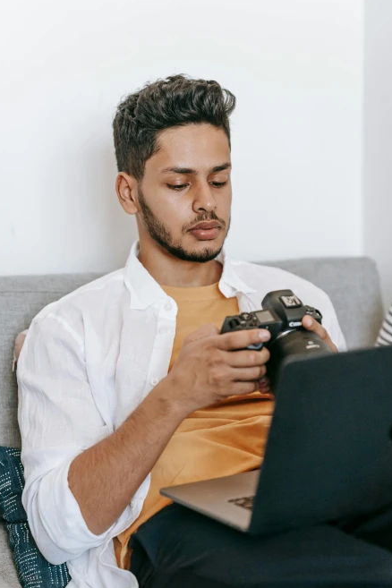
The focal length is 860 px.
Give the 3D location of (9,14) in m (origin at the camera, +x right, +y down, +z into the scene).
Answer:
(-0.39, -0.59, 1.81)

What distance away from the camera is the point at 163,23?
201 cm

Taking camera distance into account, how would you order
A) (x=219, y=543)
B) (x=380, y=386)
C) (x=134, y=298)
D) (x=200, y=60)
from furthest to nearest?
(x=200, y=60) > (x=134, y=298) > (x=219, y=543) > (x=380, y=386)

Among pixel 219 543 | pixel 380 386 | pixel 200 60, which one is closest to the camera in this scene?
pixel 380 386

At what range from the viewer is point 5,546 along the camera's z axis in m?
1.45

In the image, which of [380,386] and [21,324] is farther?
[21,324]

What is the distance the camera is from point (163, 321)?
4.87ft

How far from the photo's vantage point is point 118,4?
195 cm

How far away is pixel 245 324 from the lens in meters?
1.11

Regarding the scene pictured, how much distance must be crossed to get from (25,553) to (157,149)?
0.73m

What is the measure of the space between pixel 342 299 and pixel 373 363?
38.6 inches

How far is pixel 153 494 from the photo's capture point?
1349mm

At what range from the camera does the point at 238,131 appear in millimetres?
2140

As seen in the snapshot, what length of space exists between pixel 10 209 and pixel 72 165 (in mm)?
176

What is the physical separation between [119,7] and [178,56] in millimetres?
178

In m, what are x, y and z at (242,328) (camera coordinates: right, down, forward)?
(0.06, 0.05, 1.11)

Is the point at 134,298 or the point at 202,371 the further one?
the point at 134,298

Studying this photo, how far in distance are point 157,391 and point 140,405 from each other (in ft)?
0.16

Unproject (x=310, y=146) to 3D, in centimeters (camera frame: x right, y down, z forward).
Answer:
(30, -38, 224)

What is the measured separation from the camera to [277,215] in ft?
7.26

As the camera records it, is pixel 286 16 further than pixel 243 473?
Yes

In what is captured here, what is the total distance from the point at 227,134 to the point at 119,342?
1.52 feet

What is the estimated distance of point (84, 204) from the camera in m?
1.93
